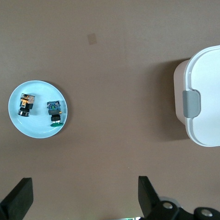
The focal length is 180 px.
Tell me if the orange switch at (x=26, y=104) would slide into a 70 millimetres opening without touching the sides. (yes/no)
Yes.
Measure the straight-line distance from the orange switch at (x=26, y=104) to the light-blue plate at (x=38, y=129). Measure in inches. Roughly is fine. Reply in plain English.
The direct distance between the orange switch at (x=26, y=104) and the light-blue plate at (x=38, y=129) works out to 4 inches.
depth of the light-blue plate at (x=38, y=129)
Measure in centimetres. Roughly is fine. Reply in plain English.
The distance between the lens and the light-blue plate at (x=38, y=129) is 58 centimetres.
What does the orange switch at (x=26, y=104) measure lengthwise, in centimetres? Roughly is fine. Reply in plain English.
The object referred to as the orange switch at (x=26, y=104) is roughly 7 centimetres long.
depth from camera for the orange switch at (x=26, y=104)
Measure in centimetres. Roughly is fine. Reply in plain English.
Measured from the camera, the orange switch at (x=26, y=104) is 53 centimetres away.
